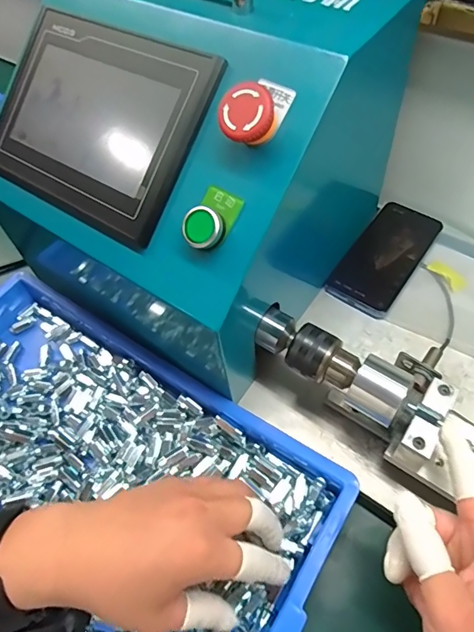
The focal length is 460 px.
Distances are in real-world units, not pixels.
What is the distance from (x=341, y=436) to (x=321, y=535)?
88 millimetres

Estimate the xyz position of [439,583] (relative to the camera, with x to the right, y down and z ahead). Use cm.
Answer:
(11.4, 15.0, 26.6)

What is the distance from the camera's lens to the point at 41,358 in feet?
1.637

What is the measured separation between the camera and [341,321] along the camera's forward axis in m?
0.473

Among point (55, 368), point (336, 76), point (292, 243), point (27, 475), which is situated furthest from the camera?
point (292, 243)

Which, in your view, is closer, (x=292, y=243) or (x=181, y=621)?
(x=181, y=621)

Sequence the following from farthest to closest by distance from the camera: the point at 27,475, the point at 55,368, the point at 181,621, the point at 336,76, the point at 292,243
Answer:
the point at 292,243 → the point at 55,368 → the point at 27,475 → the point at 181,621 → the point at 336,76

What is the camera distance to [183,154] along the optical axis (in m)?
0.331

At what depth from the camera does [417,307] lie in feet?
1.552

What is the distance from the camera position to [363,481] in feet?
1.282

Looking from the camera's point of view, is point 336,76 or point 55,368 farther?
point 55,368

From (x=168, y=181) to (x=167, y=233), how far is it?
0.126ft

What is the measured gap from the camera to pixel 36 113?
0.389m

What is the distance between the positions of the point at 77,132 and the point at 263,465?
32.7 cm

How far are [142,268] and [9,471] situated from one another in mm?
239

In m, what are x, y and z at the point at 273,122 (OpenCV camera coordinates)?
(0.025, -0.130, 0.296)

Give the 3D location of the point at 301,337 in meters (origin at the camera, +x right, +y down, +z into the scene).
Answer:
(0.051, 0.016, 0.366)

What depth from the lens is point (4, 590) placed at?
0.292 meters

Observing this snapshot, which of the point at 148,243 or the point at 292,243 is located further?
the point at 292,243

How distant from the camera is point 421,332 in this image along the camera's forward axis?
460 millimetres

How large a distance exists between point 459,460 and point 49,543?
274 mm

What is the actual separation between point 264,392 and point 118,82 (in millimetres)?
301

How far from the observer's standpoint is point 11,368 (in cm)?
49.5
